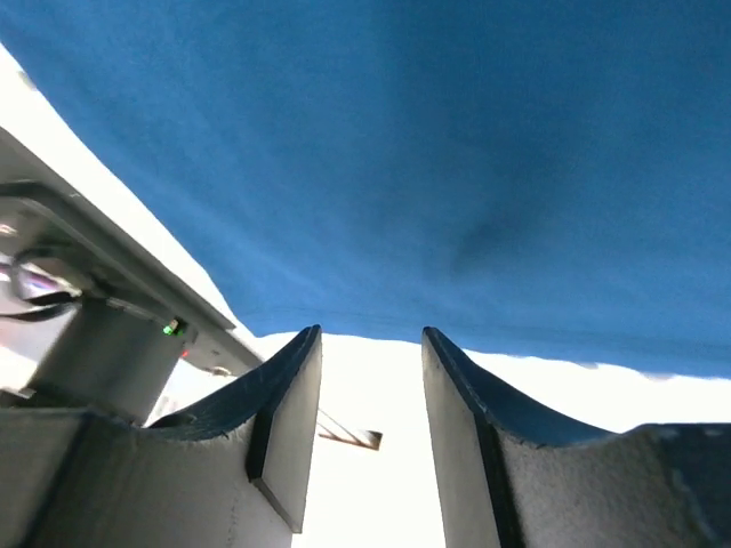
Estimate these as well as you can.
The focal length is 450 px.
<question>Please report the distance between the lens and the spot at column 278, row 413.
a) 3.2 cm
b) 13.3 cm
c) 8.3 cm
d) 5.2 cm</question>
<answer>c) 8.3 cm</answer>
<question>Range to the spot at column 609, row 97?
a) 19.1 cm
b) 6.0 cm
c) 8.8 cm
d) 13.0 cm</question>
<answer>c) 8.8 cm</answer>
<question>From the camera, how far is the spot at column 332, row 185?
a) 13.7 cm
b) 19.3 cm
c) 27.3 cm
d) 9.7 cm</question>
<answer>a) 13.7 cm</answer>
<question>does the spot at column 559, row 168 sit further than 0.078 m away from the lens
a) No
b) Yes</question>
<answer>b) Yes</answer>
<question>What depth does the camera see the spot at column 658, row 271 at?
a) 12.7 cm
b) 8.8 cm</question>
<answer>a) 12.7 cm</answer>
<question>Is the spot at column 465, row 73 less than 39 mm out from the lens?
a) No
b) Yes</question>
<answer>a) No</answer>
